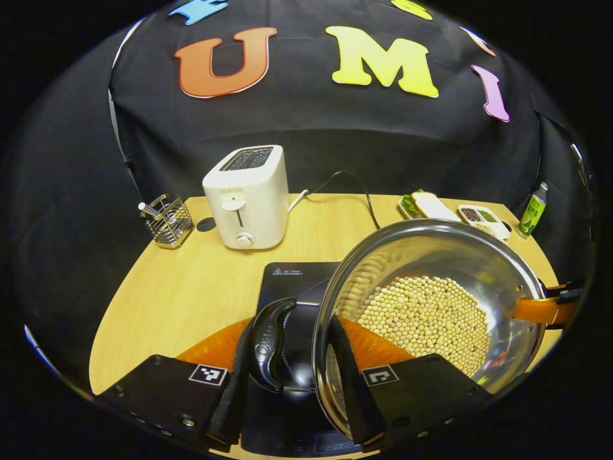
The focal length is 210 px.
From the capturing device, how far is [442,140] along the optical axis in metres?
0.48

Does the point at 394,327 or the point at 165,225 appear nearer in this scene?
the point at 394,327

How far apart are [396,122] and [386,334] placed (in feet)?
1.87

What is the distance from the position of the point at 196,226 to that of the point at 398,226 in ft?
1.38

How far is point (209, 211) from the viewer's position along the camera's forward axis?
0.48 metres

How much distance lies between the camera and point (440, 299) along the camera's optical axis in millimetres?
187

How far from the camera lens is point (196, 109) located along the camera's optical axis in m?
0.41

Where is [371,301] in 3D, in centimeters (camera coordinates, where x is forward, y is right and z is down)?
(19.4, 6.8, 8.4)

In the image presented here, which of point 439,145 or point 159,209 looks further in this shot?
point 439,145

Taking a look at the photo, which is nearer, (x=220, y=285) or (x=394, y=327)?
(x=394, y=327)

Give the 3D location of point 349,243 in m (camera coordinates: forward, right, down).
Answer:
(0.373, 0.080, 0.029)

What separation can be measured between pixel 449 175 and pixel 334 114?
0.45 meters

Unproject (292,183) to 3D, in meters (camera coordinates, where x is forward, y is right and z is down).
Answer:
(0.577, -0.041, -0.153)

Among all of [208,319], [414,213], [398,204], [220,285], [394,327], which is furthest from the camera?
[398,204]

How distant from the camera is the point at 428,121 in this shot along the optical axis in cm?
44.3

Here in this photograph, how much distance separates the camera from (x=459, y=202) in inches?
19.32

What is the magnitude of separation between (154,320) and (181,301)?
0.07 meters

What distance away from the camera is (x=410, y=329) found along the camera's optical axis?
0.539 feet

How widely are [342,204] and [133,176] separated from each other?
67.8cm

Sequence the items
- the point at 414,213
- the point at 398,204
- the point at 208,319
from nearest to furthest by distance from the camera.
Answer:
the point at 208,319, the point at 414,213, the point at 398,204

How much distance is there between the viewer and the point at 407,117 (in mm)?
444

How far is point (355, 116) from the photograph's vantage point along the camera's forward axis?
454 millimetres

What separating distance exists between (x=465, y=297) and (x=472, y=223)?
0.31 metres
